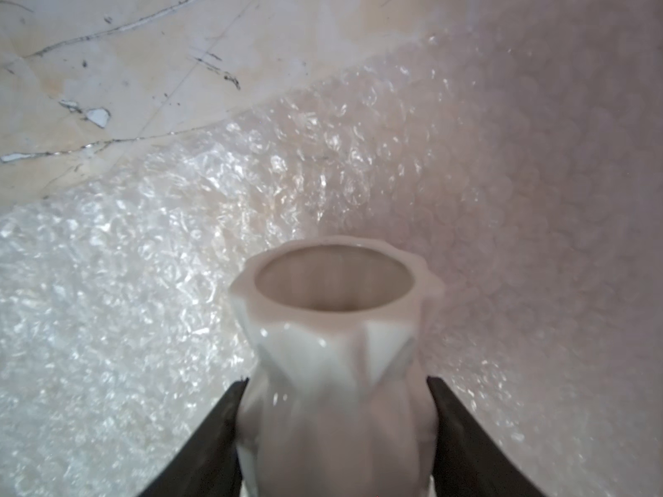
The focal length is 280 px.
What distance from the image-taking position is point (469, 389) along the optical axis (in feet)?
0.467

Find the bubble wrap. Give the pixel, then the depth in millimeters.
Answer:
[103, 303], 116 millimeters

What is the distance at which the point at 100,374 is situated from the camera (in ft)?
0.404

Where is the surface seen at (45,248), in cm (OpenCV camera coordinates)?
(-10.9, 0.0, 10.8)

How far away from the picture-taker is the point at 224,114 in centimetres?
10.2

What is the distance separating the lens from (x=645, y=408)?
0.156 metres

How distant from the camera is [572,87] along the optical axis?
0.361 feet

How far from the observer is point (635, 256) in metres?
0.131

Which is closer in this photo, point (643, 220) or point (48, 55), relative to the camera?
point (48, 55)

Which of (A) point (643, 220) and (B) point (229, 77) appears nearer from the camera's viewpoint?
(B) point (229, 77)

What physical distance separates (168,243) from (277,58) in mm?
77

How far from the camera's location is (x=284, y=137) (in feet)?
0.347

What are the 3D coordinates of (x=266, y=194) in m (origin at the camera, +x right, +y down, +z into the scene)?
(-0.025, -0.020, 0.110)

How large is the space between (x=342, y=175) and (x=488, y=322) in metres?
0.094

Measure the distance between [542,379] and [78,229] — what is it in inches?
8.65

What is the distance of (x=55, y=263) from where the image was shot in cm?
11.0

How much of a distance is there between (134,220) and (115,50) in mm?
54
